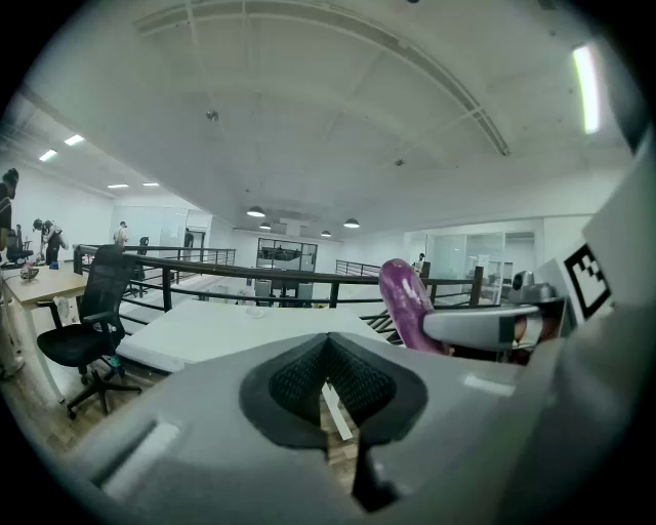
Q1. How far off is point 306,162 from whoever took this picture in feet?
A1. 12.6

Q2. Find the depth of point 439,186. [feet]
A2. 12.2

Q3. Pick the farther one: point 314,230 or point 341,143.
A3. point 314,230

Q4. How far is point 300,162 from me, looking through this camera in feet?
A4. 12.6

